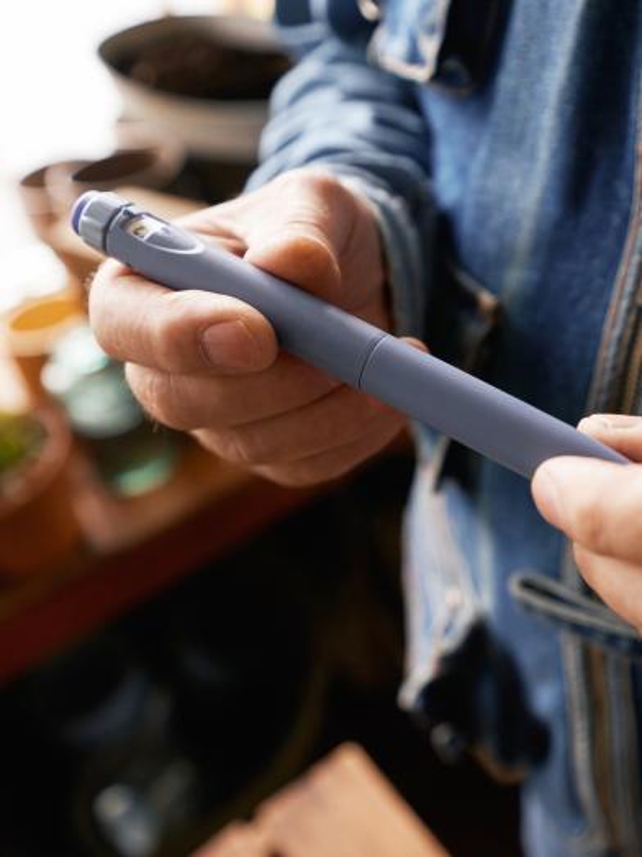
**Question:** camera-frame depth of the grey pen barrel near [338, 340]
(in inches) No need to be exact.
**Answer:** 12

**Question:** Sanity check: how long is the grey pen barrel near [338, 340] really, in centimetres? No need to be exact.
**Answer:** 16

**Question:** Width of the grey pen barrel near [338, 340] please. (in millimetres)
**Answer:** 15

